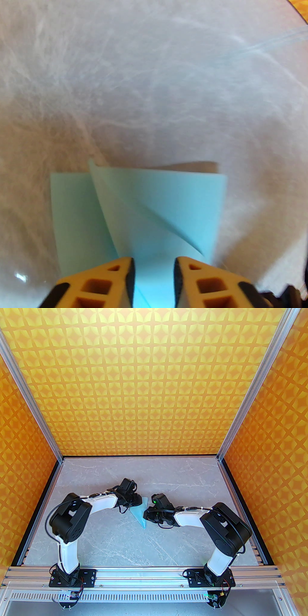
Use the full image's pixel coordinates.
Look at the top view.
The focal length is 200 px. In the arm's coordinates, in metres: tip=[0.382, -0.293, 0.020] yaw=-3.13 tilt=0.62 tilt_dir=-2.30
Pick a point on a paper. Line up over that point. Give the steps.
Paper: pixel (154, 271)
Spot straight below the gripper: (130, 247)
Gap right in the picture: about 0.015 m
Gap up in the picture: about -0.019 m
Picture right, in the arm's axes = (cos(yaw), sin(yaw)) = (cos(-3.13), sin(-3.13)) = (-1.000, -0.012)
Picture up, in the arm's axes = (-sin(yaw), cos(yaw)) = (0.012, -1.000)
Move = gap right * picture right + gap up * picture up = 0.015 * (-1.000, -0.012) + (-0.019) * (0.012, -1.000) = (-0.015, 0.019) m
Goal = tip + move = (0.382, -0.293) + (-0.015, 0.019) = (0.367, -0.274) m
Length of the move = sqrt((-0.015)^2 + 0.019^2) = 0.024 m
Lined up before the move (within 0.02 m)? 0.024 >= 0.02, so no
